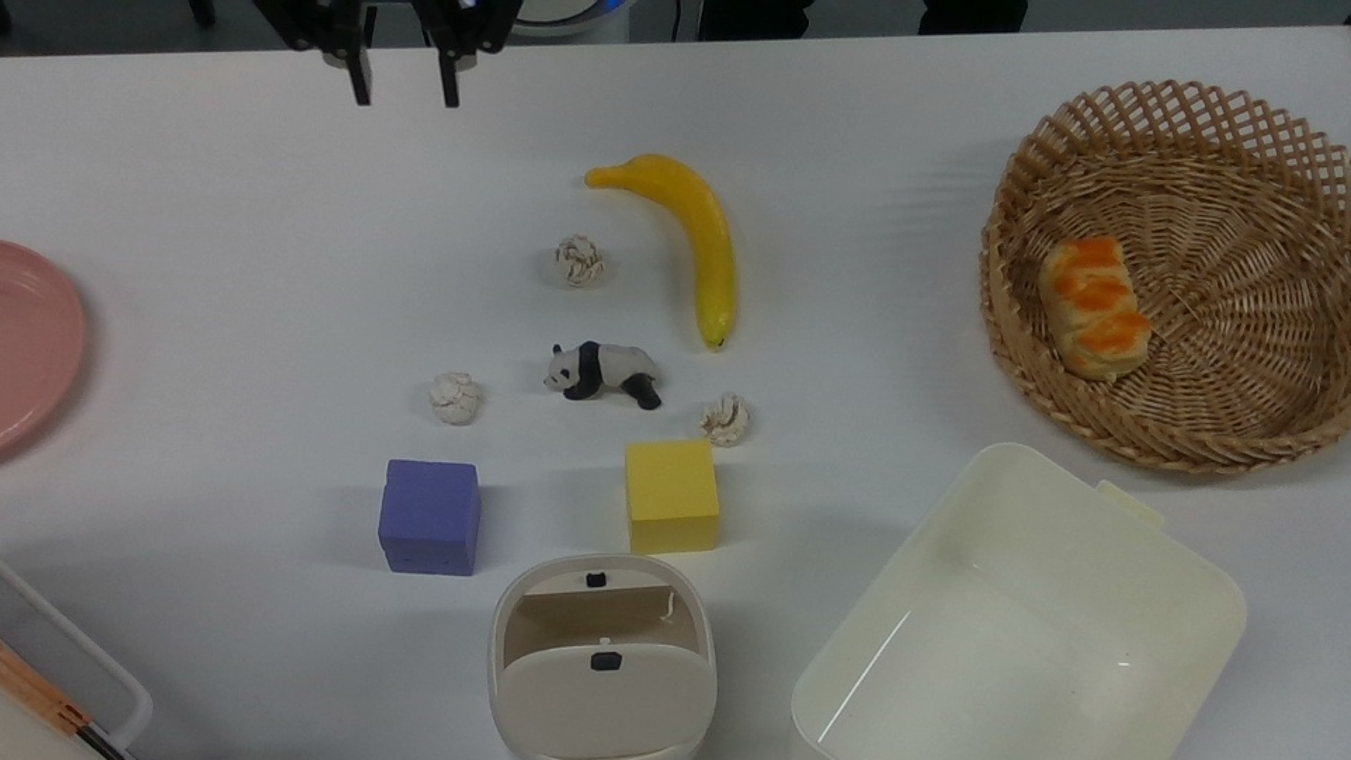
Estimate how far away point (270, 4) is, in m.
0.59
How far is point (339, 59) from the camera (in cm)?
63.0
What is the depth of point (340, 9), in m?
0.58
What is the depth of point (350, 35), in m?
0.61
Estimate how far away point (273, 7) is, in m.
0.59
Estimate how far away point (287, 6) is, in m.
0.59
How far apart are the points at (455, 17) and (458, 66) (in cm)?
2.5
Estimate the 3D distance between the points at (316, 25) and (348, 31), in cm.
1.8
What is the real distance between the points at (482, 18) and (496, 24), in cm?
1.8
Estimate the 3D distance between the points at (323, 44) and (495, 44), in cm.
8.6
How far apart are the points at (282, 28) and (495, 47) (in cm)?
10.1
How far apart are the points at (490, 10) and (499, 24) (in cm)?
0.9
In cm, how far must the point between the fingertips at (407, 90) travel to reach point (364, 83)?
2.4
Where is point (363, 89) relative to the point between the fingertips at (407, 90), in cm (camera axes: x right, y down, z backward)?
-2.1, 0.3, 1.2
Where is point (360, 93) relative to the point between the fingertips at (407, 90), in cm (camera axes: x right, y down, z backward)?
-2.2, 0.6, 1.5
